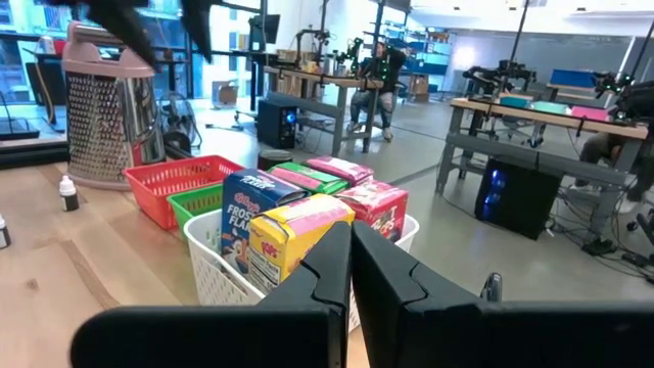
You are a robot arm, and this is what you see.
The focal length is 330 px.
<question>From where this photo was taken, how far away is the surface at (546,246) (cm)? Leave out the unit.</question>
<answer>186</answer>
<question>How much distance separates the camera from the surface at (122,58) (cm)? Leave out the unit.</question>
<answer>49</answer>
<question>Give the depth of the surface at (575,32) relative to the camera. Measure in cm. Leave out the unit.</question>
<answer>344</answer>
